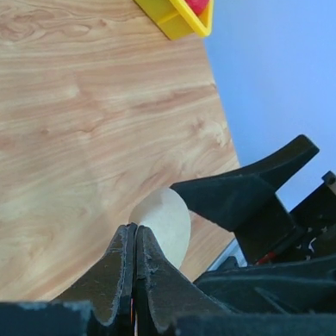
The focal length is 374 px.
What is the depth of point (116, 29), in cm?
48.1
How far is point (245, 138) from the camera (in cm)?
74.3
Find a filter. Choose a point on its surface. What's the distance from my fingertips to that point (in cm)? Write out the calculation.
Where the fingertips would meet: pixel (134, 233), depth ≈ 14.9 cm
Filter: pixel (164, 227), depth ≈ 18.2 cm
Ahead = object depth − fingertip depth = 18.2 − 14.9 = 3.3 cm
Right of the fingertips ≈ 1.4 cm
Down from the fingertips ≈ 0.0 cm
Total distance = √(ahead² + right² + down²) = √(3.3² + 1.4² + 0.0²) = 3.6 cm
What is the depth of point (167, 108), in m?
0.544
